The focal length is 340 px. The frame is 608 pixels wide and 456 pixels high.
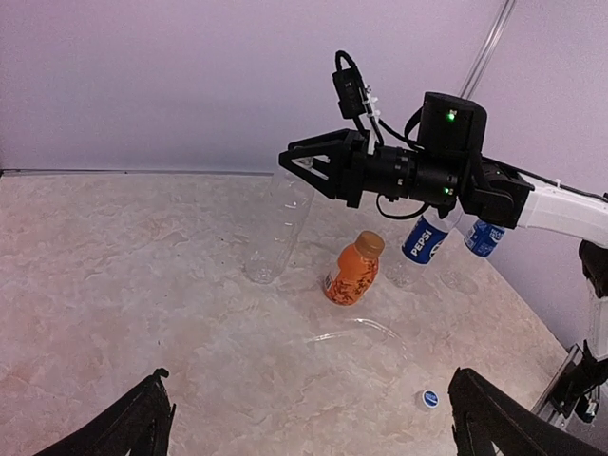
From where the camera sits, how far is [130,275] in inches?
16.24

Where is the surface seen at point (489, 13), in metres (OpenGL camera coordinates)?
(0.550, 0.640, -0.750)

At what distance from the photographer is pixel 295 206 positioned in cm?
42.9

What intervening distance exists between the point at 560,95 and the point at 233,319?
955 mm

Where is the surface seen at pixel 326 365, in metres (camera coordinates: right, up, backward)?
(0.028, -0.179, -0.416)

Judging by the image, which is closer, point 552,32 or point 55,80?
point 55,80

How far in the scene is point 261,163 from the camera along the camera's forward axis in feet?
2.561

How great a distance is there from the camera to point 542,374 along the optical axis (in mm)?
532

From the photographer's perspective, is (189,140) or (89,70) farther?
(189,140)

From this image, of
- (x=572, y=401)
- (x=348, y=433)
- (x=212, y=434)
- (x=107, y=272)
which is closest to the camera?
(x=212, y=434)

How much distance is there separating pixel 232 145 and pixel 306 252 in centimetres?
30.2

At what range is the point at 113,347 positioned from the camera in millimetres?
325

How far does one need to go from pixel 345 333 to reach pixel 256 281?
151 millimetres

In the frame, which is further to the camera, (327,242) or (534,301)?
(534,301)

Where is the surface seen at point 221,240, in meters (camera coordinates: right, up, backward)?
(-0.135, -0.020, -0.536)

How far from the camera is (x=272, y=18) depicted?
21.79 inches

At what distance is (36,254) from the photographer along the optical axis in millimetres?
366

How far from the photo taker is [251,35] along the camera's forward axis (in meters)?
0.562

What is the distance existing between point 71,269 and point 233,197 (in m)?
0.340

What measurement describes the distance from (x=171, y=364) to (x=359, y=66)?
70.7 centimetres

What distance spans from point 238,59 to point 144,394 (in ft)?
2.082

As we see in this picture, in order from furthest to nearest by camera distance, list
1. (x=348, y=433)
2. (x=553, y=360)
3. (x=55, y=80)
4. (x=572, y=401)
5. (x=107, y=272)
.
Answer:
(x=553, y=360)
(x=572, y=401)
(x=55, y=80)
(x=107, y=272)
(x=348, y=433)

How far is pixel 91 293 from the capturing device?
0.365 meters
